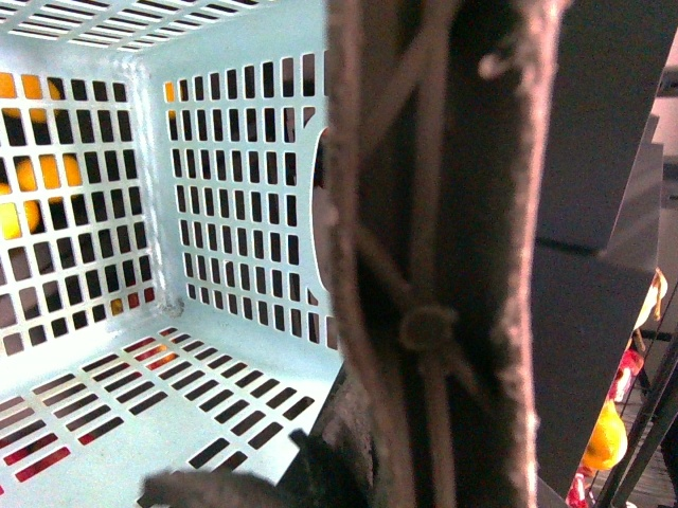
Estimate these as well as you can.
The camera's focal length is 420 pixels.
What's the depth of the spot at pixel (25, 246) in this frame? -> 26.4 cm
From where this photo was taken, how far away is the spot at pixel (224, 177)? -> 29.7 cm
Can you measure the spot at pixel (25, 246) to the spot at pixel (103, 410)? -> 11.4 cm
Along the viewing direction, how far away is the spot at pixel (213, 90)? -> 28.3 cm
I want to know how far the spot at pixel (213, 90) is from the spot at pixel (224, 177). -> 5.8 cm
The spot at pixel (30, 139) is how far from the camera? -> 25.4 cm
